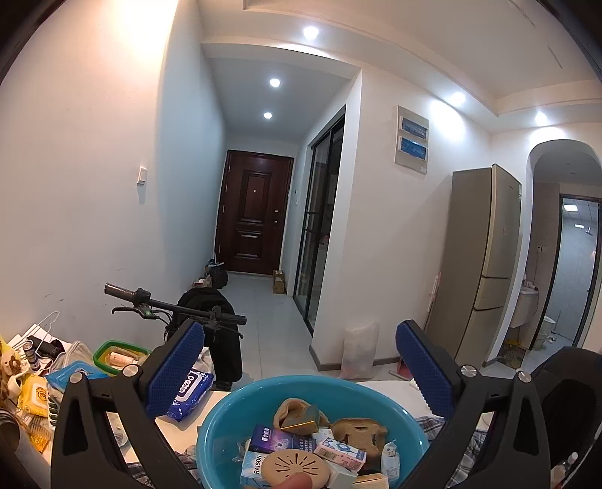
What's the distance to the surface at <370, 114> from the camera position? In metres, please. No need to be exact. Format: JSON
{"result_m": 1.4}

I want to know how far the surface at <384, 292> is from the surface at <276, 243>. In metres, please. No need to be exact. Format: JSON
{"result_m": 2.7}

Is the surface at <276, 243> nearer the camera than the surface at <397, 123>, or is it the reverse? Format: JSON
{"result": "surface at <397, 123>"}

